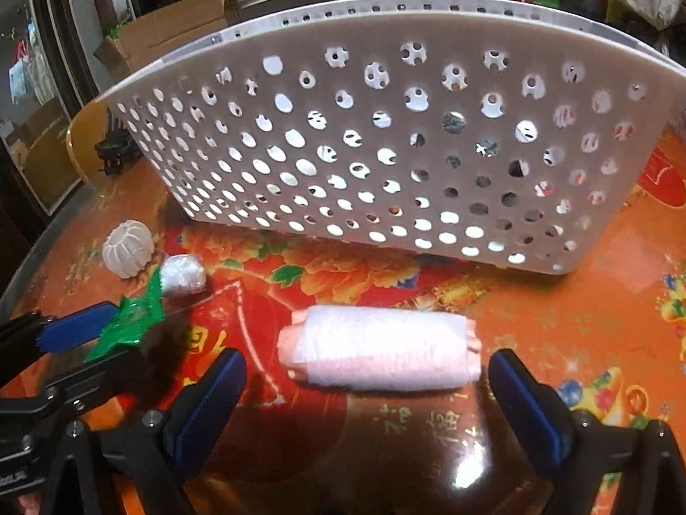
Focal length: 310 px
Operator: Could the gripper sweep through the whole left half of the photo and hit the packet @ 135,317?
Robot: Yes.
Operator: Would turning the camera right reduce the error in centring the packet @ 135,317?
Robot: No.
